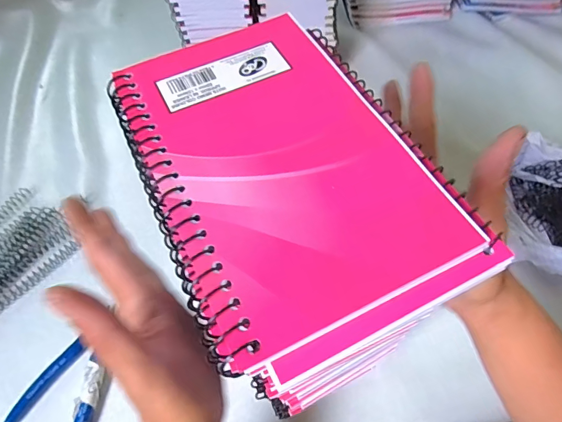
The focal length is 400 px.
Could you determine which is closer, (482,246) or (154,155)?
(482,246)

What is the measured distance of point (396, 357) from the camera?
1.209 ft

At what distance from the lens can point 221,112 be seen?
0.15 meters

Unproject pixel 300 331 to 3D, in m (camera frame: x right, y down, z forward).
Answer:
(0.005, 0.032, 0.107)

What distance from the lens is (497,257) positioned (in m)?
0.12

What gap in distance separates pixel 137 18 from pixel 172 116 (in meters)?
0.63

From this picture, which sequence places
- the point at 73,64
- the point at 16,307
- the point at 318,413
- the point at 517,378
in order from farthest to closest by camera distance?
the point at 73,64 > the point at 16,307 > the point at 318,413 > the point at 517,378

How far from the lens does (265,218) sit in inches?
4.94

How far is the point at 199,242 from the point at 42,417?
0.34 metres

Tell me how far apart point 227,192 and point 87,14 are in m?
0.69

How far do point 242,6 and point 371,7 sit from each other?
0.24m

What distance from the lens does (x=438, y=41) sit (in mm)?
608

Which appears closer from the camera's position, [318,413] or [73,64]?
[318,413]

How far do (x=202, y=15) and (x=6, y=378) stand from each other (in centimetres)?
42.7

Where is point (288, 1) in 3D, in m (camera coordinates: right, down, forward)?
(0.009, -0.244, 0.478)

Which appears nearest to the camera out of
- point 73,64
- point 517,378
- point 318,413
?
point 517,378

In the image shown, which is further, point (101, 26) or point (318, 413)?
point (101, 26)

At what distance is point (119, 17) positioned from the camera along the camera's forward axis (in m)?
0.68

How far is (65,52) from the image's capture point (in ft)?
2.05

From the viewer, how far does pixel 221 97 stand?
15.7 centimetres

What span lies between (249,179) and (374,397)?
0.956 feet

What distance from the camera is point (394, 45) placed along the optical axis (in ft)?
1.98

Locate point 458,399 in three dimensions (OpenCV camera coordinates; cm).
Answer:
(15.5, 16.5, 34.5)
